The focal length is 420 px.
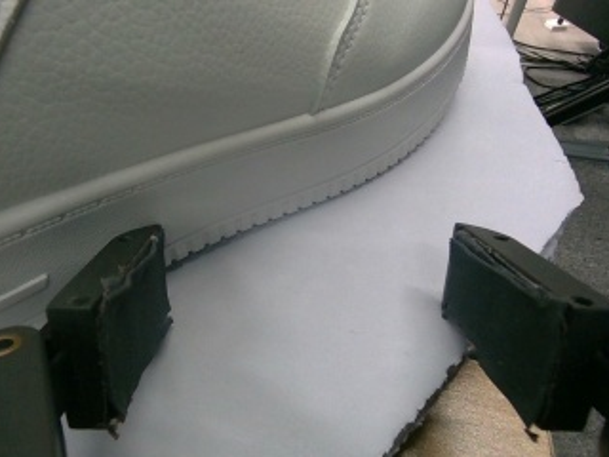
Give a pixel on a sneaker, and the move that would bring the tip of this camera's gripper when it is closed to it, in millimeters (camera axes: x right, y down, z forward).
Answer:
[155, 115], offset (-30, -30, -30)

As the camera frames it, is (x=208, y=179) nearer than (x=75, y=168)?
No

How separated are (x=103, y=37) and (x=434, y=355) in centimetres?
9.7

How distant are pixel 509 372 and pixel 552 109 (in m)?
1.325

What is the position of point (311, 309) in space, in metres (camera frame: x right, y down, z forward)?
(0.002, 0.021, 0.108)

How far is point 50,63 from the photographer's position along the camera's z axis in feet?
0.212

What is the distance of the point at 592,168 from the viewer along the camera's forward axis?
1.150 metres

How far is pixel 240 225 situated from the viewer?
11.8cm

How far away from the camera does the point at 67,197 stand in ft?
0.260

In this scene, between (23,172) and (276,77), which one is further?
(276,77)

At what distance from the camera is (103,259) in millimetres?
71

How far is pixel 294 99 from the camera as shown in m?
0.104

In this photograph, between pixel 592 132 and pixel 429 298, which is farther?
pixel 592 132

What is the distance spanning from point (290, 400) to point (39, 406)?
0.057m

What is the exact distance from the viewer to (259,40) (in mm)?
91

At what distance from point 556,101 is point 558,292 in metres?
1.393

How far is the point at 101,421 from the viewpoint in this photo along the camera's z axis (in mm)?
61

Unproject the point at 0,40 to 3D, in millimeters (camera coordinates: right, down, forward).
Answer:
(-46, -28, 58)
